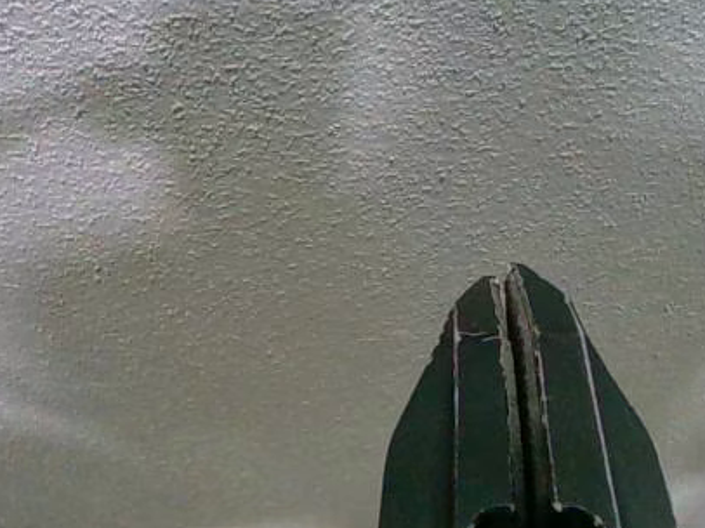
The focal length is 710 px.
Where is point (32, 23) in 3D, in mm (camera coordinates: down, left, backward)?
(-68, 90, -200)

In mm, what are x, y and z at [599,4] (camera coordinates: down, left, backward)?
(-72, -68, -184)

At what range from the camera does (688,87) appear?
20.4 cm

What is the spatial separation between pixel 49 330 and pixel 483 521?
298 mm

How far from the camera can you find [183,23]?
197 mm

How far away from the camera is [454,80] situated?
0.680 feet

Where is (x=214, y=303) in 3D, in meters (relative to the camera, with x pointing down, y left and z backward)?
(0.016, 0.058, -0.308)

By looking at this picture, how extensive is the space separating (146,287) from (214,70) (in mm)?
121

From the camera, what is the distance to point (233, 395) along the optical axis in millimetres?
374

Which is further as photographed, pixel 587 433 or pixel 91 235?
pixel 91 235

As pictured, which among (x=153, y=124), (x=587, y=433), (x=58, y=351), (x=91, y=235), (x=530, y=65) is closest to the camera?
(x=587, y=433)

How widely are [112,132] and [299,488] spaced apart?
12.37 inches

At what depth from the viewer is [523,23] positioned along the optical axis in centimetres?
19.0

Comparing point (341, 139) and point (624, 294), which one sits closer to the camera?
point (341, 139)

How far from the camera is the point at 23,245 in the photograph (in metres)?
0.281

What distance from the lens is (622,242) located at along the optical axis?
264mm

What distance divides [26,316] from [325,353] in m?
0.131

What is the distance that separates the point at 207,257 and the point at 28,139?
78mm

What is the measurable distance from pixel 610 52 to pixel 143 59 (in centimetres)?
13.7

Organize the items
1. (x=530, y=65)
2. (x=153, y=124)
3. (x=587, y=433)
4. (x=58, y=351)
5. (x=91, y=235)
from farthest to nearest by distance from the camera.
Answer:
1. (x=58, y=351)
2. (x=91, y=235)
3. (x=153, y=124)
4. (x=530, y=65)
5. (x=587, y=433)

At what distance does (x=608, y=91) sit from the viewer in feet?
0.679

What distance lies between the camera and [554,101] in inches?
8.33

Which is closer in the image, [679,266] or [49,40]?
[49,40]
